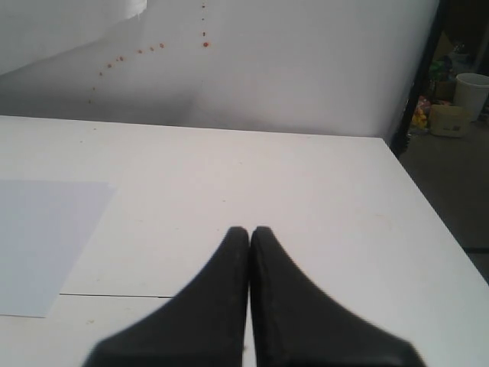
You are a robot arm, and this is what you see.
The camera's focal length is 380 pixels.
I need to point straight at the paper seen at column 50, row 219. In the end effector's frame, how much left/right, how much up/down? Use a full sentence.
The in-plane displacement from the gripper axis to the paper seen at column 50, row 219 amounts to 23.1 centimeters to the left and 14.4 centimeters down.
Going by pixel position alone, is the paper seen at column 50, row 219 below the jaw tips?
No.
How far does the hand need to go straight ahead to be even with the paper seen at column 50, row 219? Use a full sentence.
To be level with the paper seen at column 50, row 219, the gripper must still advance 30.8 centimeters.
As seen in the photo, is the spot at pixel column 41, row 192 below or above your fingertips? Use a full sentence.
In the photo, the spot at pixel column 41, row 192 is above the fingertips.
